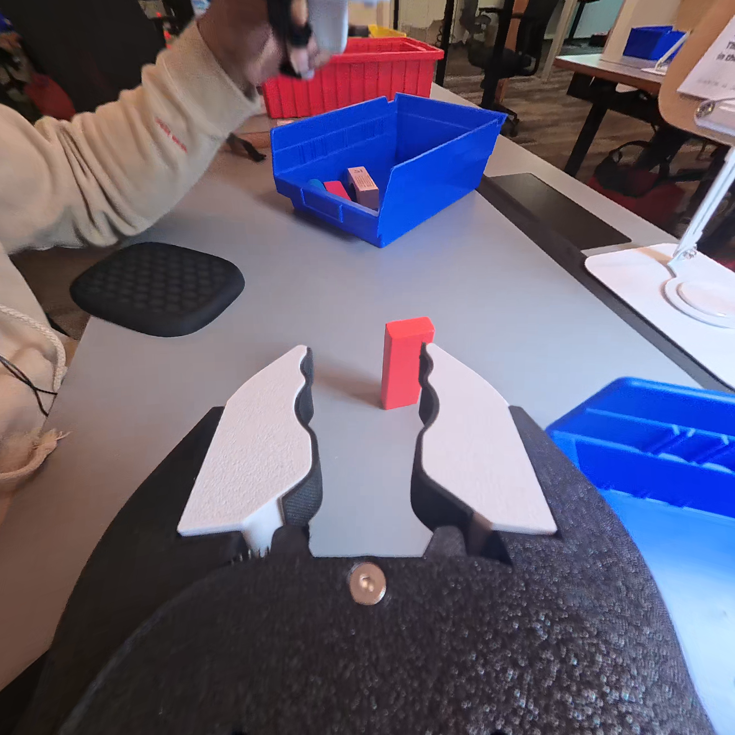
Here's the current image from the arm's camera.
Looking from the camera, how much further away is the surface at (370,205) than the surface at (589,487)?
413 mm
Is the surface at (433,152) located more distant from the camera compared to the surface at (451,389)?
yes
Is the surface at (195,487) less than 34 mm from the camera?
no
